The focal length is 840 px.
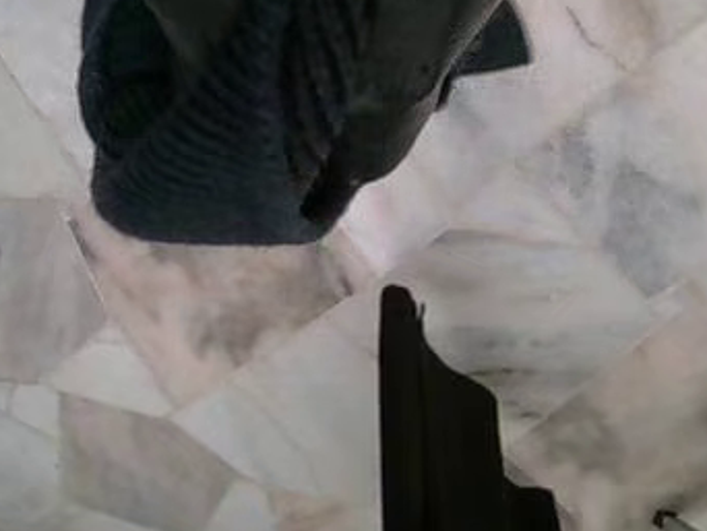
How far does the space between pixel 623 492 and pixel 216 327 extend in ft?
1.782

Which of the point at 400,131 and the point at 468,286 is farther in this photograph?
the point at 468,286

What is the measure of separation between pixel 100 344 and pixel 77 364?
4.8 cm

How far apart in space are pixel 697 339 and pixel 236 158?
1.031 meters

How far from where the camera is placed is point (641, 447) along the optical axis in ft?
3.516

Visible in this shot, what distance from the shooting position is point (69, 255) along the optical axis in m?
1.009

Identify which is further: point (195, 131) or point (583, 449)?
point (583, 449)

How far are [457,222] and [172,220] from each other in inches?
33.81

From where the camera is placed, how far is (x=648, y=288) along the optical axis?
0.945 m

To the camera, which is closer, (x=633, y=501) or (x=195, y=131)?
(x=195, y=131)

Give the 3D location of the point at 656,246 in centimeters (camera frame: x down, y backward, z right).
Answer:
(-2.3, -94.3, 32.8)

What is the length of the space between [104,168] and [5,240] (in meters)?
0.995

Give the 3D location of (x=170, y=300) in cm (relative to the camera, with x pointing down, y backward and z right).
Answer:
(4.3, -105.1, -23.1)

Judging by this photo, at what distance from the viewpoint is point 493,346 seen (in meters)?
1.016

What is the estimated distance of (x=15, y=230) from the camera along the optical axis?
3.254 ft

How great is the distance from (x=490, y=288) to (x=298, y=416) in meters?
0.338

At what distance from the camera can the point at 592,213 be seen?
0.943 m

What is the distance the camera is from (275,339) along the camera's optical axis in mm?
1105

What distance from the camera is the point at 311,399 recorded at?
114.8 centimetres

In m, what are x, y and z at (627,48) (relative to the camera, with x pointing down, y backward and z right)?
(-0.265, -1.022, 0.331)

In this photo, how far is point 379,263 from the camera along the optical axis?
3.220ft
